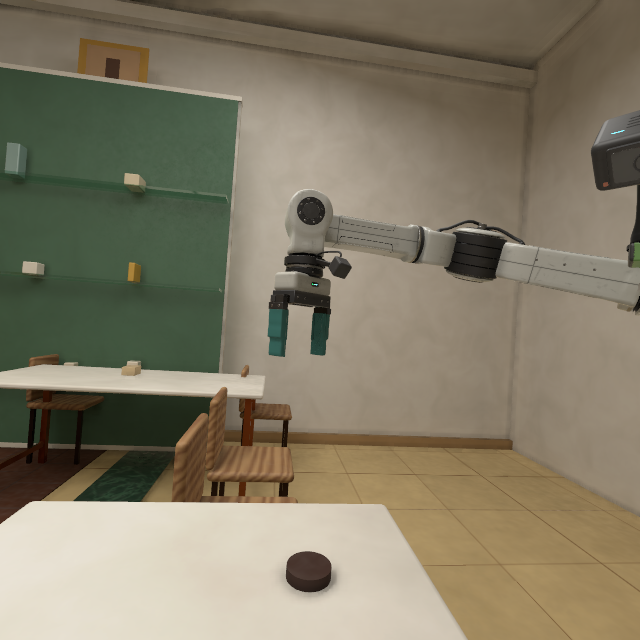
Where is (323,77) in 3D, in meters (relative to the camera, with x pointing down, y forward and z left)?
(-2.557, 3.930, -0.037)

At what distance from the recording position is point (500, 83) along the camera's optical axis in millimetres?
4160

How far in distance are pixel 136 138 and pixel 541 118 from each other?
4093mm

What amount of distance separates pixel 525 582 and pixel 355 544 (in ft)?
5.509

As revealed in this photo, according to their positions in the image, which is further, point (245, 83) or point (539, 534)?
point (245, 83)

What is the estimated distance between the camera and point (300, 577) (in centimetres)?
62.6

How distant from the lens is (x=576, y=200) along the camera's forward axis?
3.446m

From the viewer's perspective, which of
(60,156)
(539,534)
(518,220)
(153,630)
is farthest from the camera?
(518,220)

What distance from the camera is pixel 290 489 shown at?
2.730 m

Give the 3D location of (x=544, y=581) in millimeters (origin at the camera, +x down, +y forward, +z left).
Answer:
(1318, 1878, -1131)

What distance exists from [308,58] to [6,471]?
455.6cm

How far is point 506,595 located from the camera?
1.756 metres

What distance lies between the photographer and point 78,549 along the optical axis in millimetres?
691

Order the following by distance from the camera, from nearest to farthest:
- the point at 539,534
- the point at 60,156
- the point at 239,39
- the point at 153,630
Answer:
the point at 153,630 < the point at 539,534 < the point at 60,156 < the point at 239,39

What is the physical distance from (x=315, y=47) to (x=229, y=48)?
2.885 feet

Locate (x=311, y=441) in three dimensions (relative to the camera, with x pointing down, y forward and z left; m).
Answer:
(1.244, 3.816, 0.087)

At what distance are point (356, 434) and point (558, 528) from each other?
6.245ft

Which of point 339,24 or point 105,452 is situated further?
point 339,24

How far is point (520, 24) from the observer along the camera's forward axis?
366.1 cm

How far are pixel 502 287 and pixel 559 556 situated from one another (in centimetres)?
275.1

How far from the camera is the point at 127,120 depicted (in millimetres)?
3261

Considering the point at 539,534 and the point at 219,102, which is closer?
the point at 539,534

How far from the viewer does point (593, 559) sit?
210.1 centimetres
